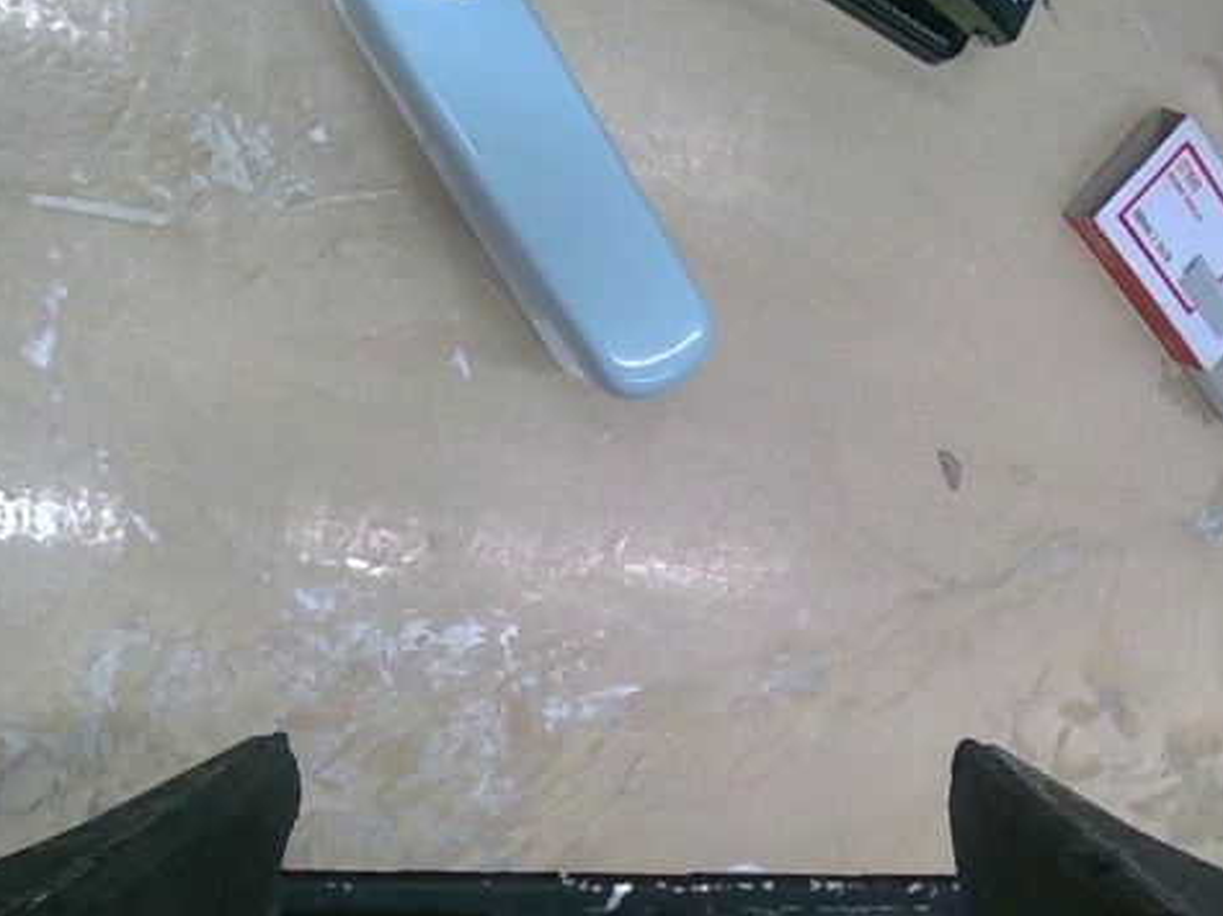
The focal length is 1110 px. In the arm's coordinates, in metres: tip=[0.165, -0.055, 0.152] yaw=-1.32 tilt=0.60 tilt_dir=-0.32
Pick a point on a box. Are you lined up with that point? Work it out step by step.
Box: at (1162, 218)
Spot straight below the gripper: (441, 487)
Error right in the image ≈ 0.198 m
Error up in the image ≈ 0.065 m
Image right, in the arm's axes = (cos(yaw), sin(yaw)) = (cos(-1.32), sin(-1.32)) = (0.248, -0.969)
Image up, in the arm's axes = (-sin(yaw), cos(yaw)) = (0.969, 0.248)
Move = error right * image right + error up * image up = 0.198 * (0.248, -0.969) + 0.065 * (0.969, 0.248) = (0.112, -0.176) m
Target = tip + move = (0.165, -0.055) + (0.112, -0.176) = (0.277, -0.231) m
Length of the move = sqrt(0.112^2 + (-0.176)^2) = 0.209 m
Lined up (within 0.02 m)? 0.209 >= 0.02, so no
